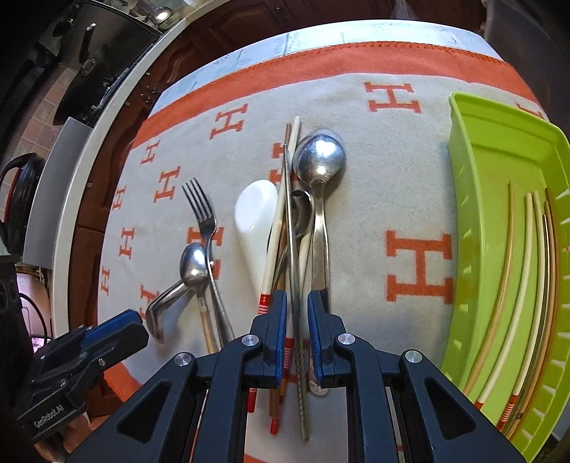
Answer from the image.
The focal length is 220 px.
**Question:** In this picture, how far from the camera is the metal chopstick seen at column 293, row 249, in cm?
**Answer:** approx. 14 cm

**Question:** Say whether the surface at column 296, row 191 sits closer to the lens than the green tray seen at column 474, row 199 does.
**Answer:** no

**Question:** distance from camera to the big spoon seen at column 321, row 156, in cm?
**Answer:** approx. 15 cm

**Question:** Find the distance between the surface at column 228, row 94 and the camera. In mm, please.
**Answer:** approx. 229 mm

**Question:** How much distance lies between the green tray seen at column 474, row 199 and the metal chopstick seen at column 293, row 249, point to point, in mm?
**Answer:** approx. 113 mm

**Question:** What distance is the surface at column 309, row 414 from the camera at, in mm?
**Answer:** approx. 123 mm

